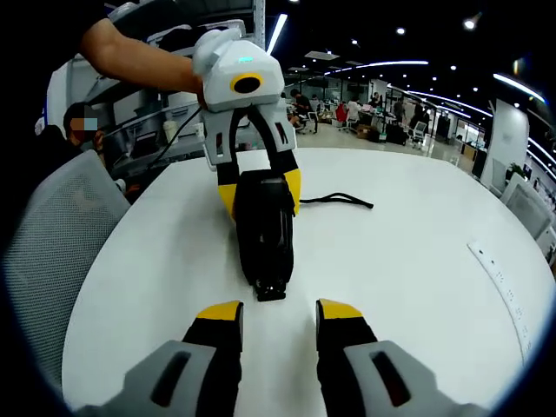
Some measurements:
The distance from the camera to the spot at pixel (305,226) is twenty-two centimetres.
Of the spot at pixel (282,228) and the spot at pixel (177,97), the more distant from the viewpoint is the spot at pixel (177,97).
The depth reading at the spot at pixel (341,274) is sixteen centimetres.
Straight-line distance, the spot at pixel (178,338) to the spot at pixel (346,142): four hundred nineteen centimetres.
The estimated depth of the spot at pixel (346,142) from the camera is three hundred sixty-three centimetres.
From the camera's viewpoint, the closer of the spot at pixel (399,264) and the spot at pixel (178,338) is the spot at pixel (178,338).
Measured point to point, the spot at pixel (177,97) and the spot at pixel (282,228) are three hundred two centimetres apart.
